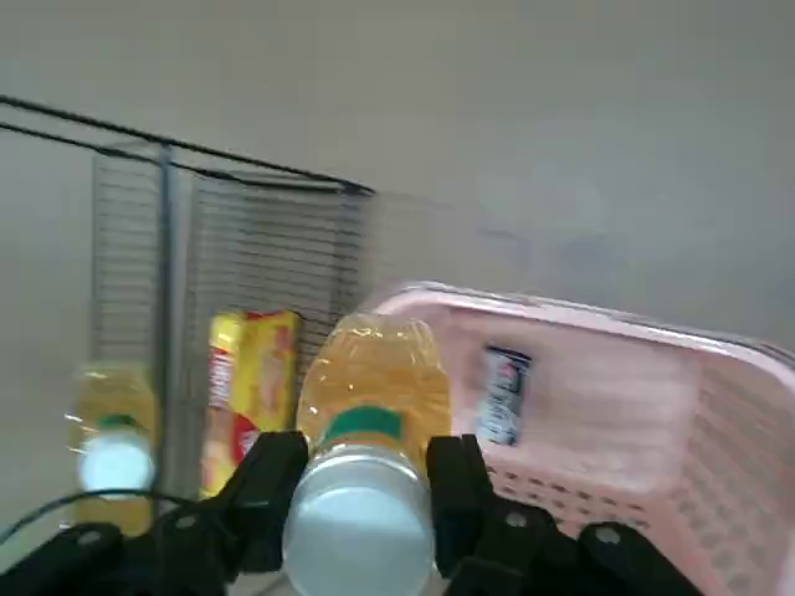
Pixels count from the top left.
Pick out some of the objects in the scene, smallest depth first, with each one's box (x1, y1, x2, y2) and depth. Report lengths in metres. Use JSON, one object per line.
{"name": "pink plastic basket", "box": [369, 283, 795, 596], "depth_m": 0.419}
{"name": "yellow snack bag", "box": [202, 312, 301, 497], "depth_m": 0.488}
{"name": "black wire rack", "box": [0, 96, 375, 495], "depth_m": 0.588}

